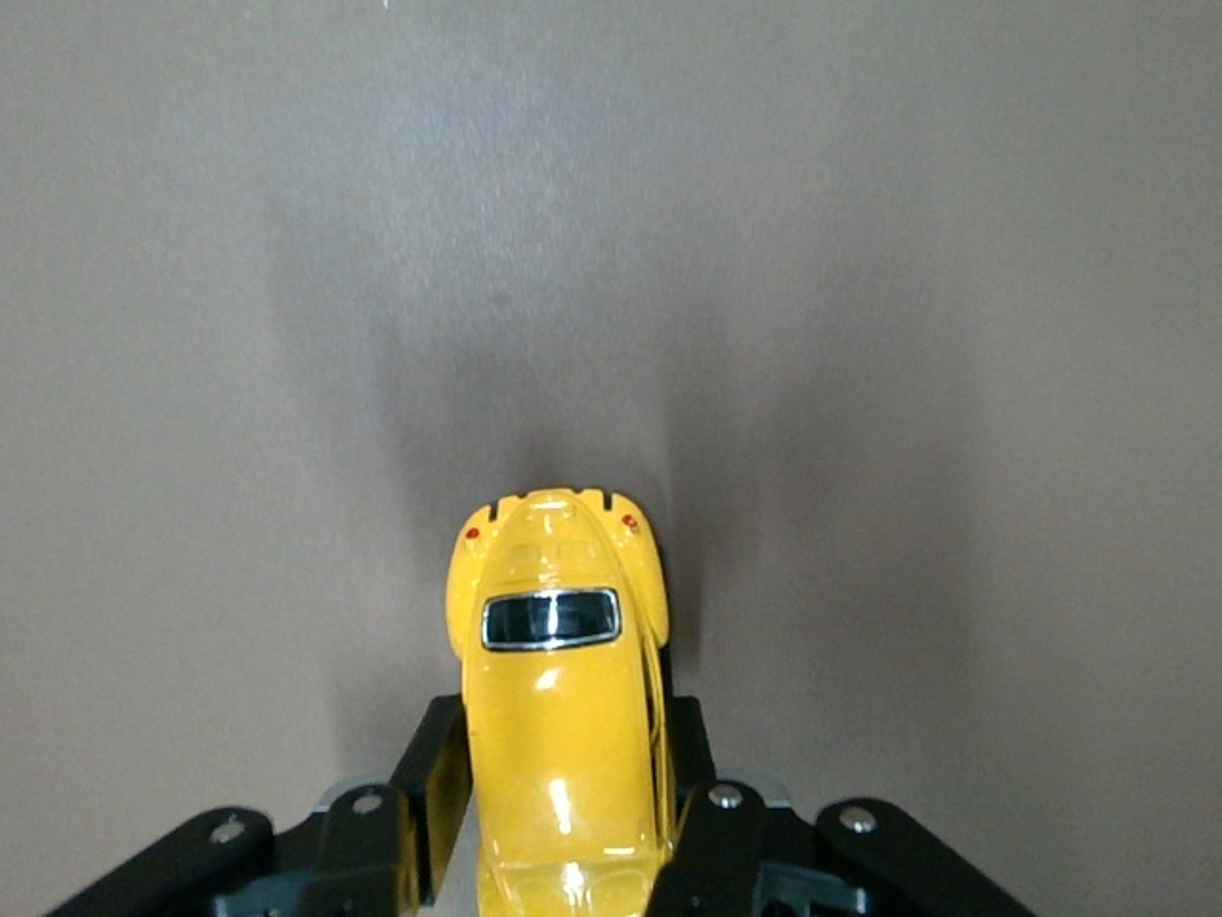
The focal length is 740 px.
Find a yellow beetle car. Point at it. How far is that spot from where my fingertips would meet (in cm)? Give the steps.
Where the fingertips would meet: pixel (567, 730), depth ≈ 16.4 cm
Yellow beetle car: pixel (558, 619), depth ≈ 14.6 cm
Forward = object depth - fingertip depth = 14.6 - 16.4 = -1.8 cm
Right of the fingertips ≈ 0.0 cm
Down from the fingertips ≈ -2.9 cm
Straight-line distance = sqrt(forward^2 + right^2 + down^2) = sqrt((-1.8)^2 + 0.0^2 + (-2.9)^2) = 3.4 cm
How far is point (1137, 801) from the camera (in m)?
0.186
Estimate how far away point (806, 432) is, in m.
0.171
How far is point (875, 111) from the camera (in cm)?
16.3
